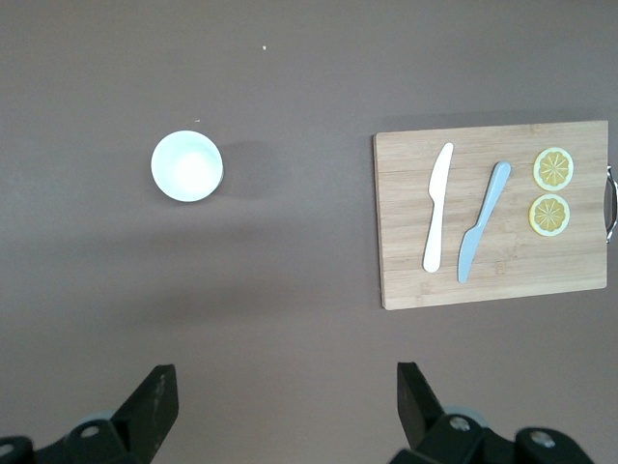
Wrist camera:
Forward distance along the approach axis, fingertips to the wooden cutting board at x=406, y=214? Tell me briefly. About 34.4 centimeters, forward only.
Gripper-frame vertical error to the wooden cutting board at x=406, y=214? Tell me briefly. Offset is 4.6 centimeters up.
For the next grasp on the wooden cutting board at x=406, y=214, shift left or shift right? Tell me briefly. Hmm, right.
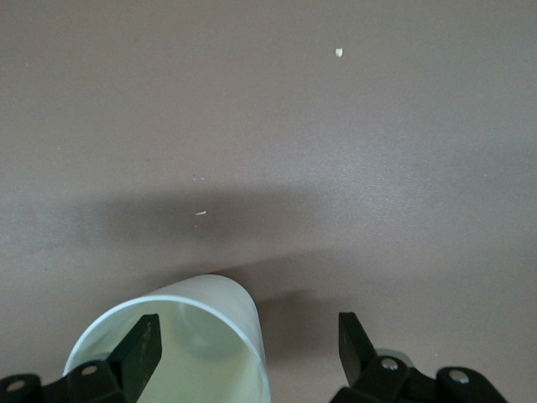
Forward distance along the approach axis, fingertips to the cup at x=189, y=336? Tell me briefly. About 3.1 centimeters, forward only.
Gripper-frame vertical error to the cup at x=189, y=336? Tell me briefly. Offset is 2.5 centimeters down.
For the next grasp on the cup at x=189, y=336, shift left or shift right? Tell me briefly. Hmm, left.
